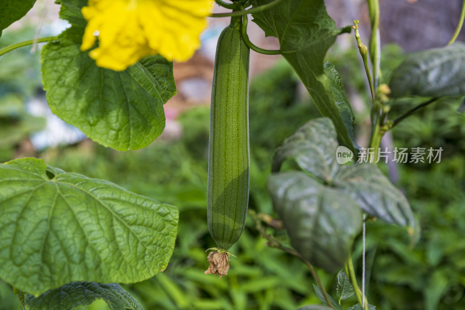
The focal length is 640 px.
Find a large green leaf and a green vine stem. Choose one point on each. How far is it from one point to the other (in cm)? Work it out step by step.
Large green leaf: at (106, 93), depth ≈ 84.3 cm
Green vine stem: at (286, 249), depth ≈ 79.3 cm
Difference in the image plane ≈ 30.7 cm
Depth difference = 84.3 - 79.3 = 5.0 cm
Straight-line distance = √(difference in the image plane² + depth difference²) = √(30.7² + 5.0²) = 31.1 cm
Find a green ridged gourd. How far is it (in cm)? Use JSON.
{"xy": [229, 138], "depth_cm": 81.2}
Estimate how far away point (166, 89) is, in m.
0.92
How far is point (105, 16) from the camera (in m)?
0.66
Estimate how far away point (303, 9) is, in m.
0.74
